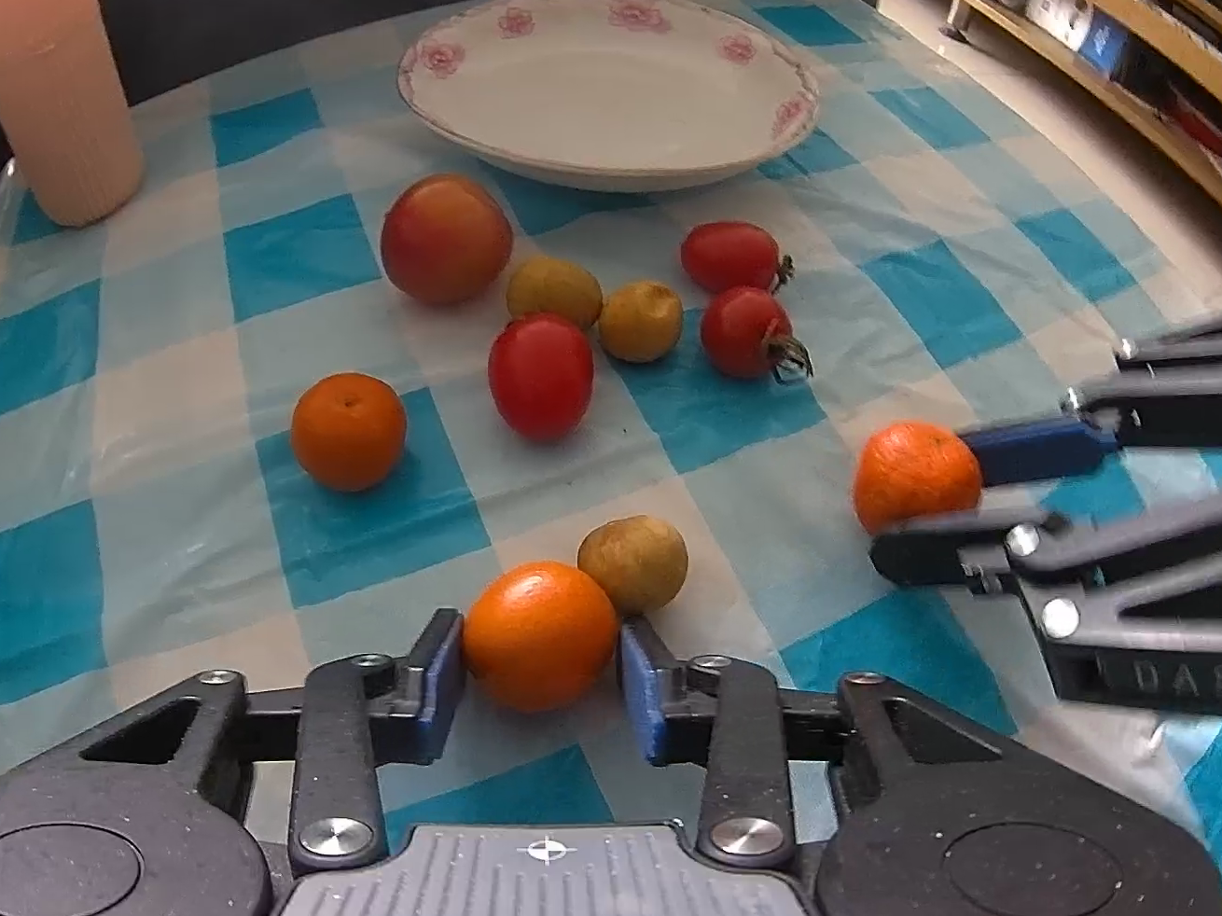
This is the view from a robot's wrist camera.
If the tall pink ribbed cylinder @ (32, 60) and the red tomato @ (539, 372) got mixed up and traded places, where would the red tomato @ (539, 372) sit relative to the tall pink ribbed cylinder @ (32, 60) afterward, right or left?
Left.

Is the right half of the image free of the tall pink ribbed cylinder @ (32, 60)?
Yes.

